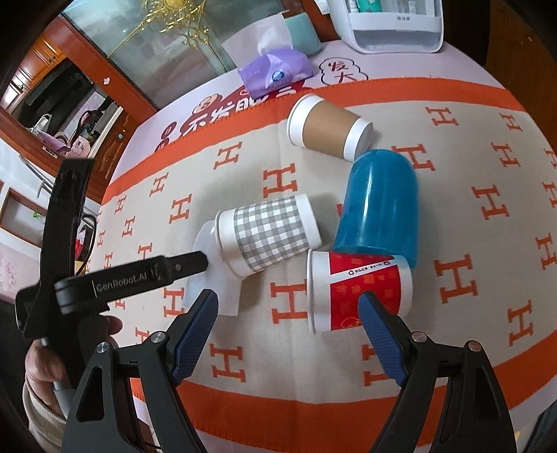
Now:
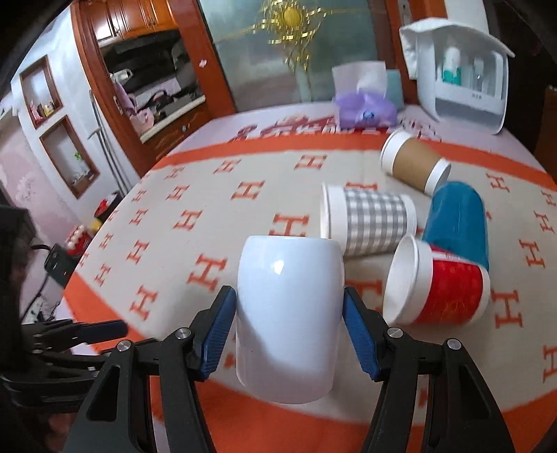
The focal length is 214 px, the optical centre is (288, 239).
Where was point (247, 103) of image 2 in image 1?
[163, 97]
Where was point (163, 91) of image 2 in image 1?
[87, 112]
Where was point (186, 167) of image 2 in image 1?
[127, 195]
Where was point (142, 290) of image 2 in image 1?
[138, 331]
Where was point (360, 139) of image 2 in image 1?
[274, 108]
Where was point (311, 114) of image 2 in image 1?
[224, 89]
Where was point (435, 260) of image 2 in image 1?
[333, 284]
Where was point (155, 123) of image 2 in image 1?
[91, 145]
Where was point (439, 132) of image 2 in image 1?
[365, 67]
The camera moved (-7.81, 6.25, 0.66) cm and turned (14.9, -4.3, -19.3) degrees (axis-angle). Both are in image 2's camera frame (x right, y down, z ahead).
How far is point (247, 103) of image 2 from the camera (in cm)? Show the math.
In image 1: (163, 97)
Lens distortion: too large to triangulate
Estimated depth ≈ 72.6 cm
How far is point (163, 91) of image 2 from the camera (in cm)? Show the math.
In image 1: (87, 112)
Lens distortion: too large to triangulate
Estimated depth ≈ 132.9 cm
